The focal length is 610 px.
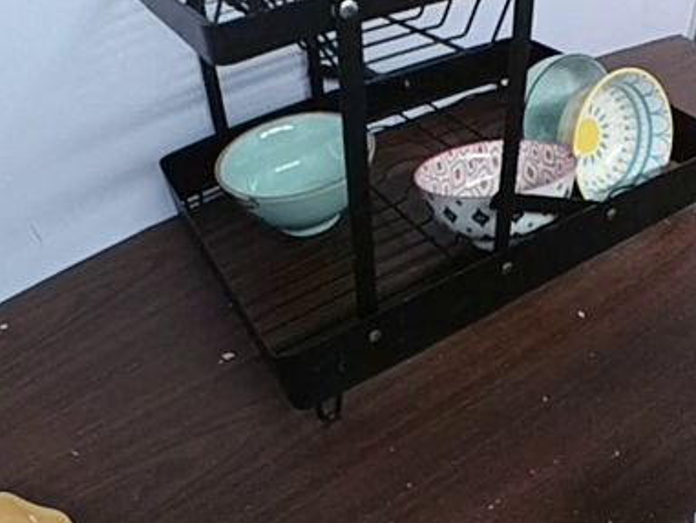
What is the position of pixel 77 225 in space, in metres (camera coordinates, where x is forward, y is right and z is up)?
(0.505, -0.237, 0.034)

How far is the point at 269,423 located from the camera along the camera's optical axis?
37.8 cm

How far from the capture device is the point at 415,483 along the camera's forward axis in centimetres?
33.8

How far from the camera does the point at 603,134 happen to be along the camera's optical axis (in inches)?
19.45

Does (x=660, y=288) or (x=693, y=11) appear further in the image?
(x=693, y=11)

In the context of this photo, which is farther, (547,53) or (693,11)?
(693,11)

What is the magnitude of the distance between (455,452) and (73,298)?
0.331 m

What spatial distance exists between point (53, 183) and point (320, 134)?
0.226m

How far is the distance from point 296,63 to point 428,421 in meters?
0.338

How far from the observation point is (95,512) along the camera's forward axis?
342 mm

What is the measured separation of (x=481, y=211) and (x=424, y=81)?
262 millimetres

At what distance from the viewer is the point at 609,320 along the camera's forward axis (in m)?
0.407

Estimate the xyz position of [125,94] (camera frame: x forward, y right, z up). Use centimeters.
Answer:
(46.7, -18.2, 13.5)

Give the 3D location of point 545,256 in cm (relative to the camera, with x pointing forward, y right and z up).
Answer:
(38.9, 12.9, 0.4)

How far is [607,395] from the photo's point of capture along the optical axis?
36.4 cm

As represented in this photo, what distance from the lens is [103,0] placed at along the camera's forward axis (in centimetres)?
41.5

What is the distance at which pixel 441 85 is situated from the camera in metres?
0.610

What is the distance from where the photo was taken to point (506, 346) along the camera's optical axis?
0.401 m

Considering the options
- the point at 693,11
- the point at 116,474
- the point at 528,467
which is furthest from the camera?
the point at 693,11

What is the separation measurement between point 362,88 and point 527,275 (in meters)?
0.195

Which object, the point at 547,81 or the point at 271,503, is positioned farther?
the point at 547,81

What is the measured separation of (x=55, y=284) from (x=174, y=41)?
0.738 ft

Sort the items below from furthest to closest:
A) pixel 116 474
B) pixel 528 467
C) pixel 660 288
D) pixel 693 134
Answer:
pixel 693 134, pixel 660 288, pixel 116 474, pixel 528 467
